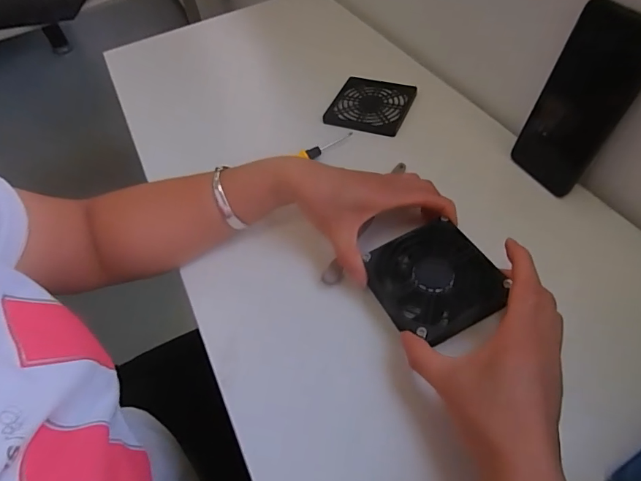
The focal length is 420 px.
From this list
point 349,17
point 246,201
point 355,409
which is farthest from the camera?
point 349,17

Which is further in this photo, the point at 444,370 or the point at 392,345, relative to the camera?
the point at 392,345

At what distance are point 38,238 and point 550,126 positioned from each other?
19.24 inches

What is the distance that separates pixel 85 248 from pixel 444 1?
1.04 metres

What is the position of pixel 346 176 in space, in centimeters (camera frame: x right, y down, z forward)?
(2.4, -5.8, 37.9)

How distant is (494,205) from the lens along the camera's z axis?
446mm

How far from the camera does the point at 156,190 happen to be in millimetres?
403

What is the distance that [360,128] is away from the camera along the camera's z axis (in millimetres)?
512

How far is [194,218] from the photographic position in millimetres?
412

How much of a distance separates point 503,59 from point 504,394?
2.195 feet

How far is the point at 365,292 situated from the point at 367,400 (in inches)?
3.78

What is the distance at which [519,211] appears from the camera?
43.1 centimetres

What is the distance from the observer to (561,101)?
0.38 meters

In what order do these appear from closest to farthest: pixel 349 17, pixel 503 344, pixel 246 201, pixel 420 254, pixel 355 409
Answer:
pixel 503 344 < pixel 355 409 < pixel 420 254 < pixel 246 201 < pixel 349 17

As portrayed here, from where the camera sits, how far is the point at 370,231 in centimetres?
41.0

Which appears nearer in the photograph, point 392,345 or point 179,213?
point 392,345

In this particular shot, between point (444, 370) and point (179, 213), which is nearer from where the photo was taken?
point (444, 370)

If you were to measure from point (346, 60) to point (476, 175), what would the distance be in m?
0.36

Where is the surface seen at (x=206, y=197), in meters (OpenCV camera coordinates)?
(-0.110, -0.042, 0.408)

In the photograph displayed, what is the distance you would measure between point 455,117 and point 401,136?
0.07m

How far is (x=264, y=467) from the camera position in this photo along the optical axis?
298 mm

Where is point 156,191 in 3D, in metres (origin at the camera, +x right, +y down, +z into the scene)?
(-0.155, -0.046, 0.403)

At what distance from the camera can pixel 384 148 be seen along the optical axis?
51.3 cm
